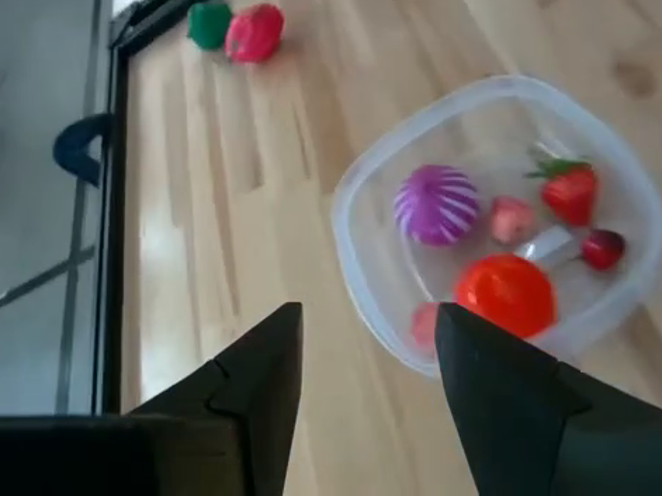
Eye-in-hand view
end effector approach distance the strawberry near (569,190)	17 cm
Euclidean distance to the red tomato near (503,295) from fingertips	16 cm
sideways offset of the strawberry near (569,190) from fingertips	13 cm right
